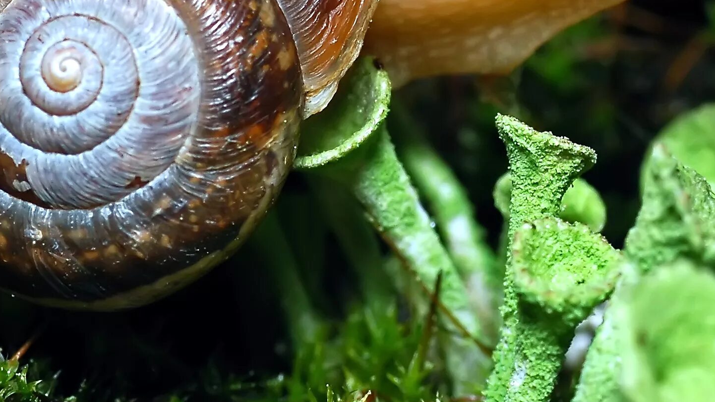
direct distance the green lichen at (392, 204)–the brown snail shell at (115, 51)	1.1 cm
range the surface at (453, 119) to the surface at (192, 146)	1.9 cm
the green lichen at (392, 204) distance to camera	6.0 cm
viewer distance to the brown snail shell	5.6 cm
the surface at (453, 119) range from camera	7.3 cm
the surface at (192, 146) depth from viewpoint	5.6 cm
